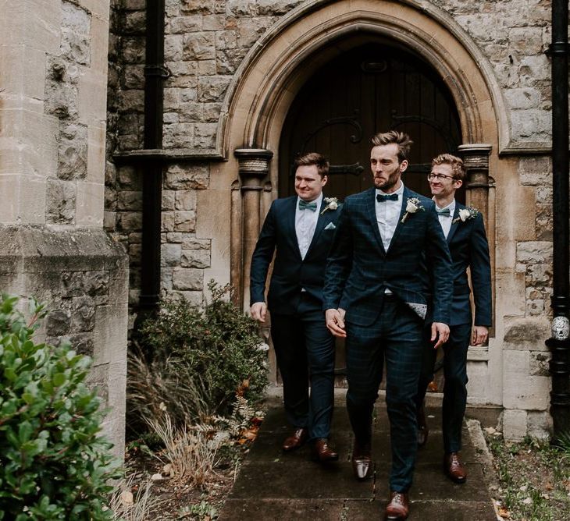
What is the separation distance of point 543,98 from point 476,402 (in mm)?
2501

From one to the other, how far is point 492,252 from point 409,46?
1864mm

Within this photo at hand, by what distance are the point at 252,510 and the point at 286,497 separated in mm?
217

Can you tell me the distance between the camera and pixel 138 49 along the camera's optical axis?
6395mm

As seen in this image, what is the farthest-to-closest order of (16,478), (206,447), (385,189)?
(206,447) > (385,189) > (16,478)

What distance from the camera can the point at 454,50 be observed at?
5816 mm

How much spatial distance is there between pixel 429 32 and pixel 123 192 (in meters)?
3.02

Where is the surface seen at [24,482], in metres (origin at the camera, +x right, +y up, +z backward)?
(-0.79, -0.68, -2.15)

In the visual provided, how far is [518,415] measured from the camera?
18.2ft

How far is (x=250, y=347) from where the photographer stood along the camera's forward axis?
569cm

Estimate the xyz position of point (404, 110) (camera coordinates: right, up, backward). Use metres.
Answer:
(1.07, 1.35, -6.36)

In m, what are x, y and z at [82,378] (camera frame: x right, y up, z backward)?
(-0.68, -0.40, -2.37)

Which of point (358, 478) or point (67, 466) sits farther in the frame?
point (358, 478)

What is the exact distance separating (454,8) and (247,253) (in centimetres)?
268

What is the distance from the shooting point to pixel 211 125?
6227mm

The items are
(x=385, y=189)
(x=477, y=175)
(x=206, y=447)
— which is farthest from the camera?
(x=477, y=175)

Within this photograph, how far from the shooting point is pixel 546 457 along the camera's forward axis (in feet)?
17.0

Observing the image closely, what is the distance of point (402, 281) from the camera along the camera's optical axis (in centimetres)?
374

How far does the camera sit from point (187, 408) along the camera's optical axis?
5363 millimetres

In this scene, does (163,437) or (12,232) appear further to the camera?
(163,437)

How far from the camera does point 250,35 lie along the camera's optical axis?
243 inches

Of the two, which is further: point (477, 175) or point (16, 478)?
point (477, 175)

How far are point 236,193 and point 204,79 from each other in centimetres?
106
